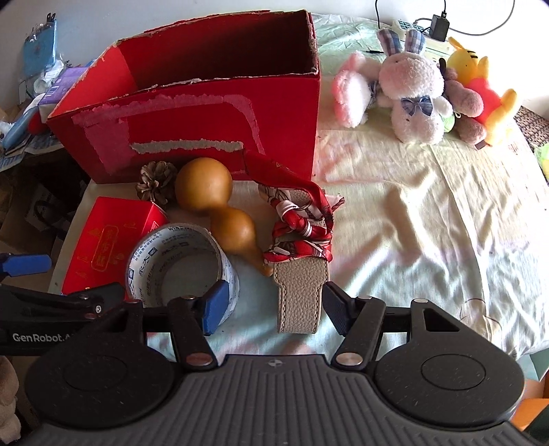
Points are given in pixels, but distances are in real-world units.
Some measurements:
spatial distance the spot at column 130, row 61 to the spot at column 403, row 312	45 centimetres.
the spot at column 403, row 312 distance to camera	8 centimetres.
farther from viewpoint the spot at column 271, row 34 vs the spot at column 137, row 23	The spot at column 137, row 23.
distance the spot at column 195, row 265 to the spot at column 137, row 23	80 centimetres.
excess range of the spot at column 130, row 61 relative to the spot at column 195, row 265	7 centimetres.
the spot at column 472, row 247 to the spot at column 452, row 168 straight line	11 centimetres.
